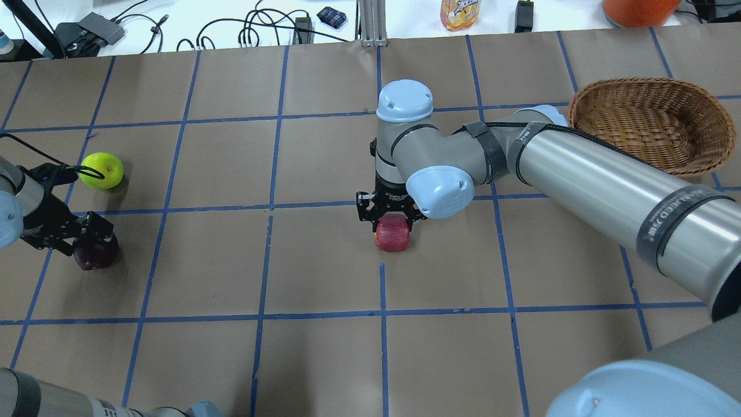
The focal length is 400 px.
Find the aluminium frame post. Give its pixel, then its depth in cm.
(371, 13), 97.3 cm
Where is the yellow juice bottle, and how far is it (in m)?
(455, 15), 1.143 m
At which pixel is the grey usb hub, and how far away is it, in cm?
(105, 29), 122.7 cm
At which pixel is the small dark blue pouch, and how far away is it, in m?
(335, 18), 1.203 m
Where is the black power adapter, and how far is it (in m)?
(524, 10), 1.174 m
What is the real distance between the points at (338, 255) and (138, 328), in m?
0.420
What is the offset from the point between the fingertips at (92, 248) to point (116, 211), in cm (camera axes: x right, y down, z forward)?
-0.3, -7.5, 8.2
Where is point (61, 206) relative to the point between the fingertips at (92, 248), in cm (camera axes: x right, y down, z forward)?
2.1, -8.5, -11.1
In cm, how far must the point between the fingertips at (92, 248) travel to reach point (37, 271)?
15.3
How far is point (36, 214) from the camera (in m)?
0.683
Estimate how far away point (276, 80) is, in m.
1.042
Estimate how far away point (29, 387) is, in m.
0.340
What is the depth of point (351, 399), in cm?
72.5
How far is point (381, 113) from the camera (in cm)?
56.0
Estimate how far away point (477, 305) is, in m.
0.780
